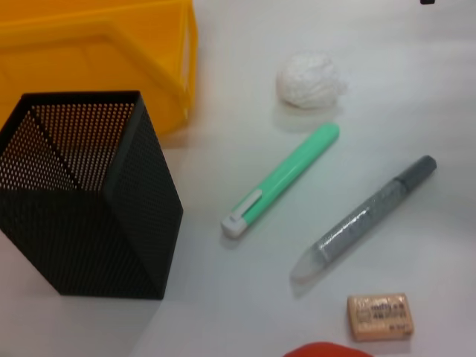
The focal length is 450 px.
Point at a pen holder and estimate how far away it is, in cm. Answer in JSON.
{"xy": [91, 207], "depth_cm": 21.6}
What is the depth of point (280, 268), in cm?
29.0
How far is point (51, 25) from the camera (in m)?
0.288
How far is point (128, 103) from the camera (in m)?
0.254
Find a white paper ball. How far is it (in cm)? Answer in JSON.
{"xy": [308, 83], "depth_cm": 36.7}
